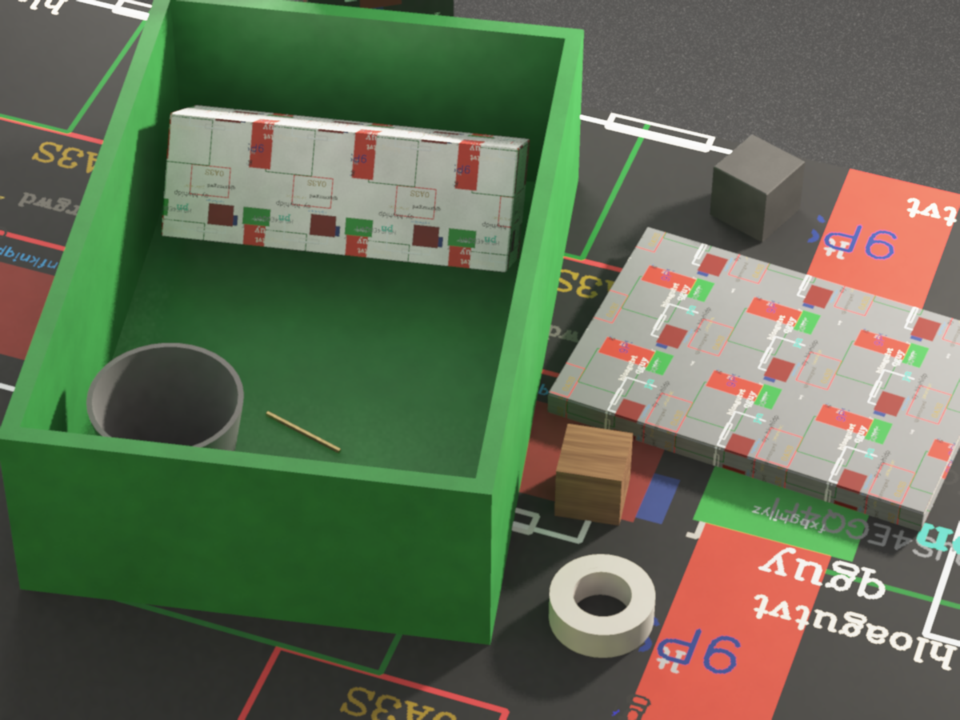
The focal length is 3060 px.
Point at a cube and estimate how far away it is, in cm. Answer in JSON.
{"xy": [757, 188], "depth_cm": 185.1}
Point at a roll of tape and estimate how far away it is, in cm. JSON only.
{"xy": [596, 629], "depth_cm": 163.3}
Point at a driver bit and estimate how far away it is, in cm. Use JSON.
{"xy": [303, 432], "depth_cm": 175.3}
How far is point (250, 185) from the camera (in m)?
1.801
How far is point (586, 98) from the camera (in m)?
3.295
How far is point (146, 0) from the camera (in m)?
3.410
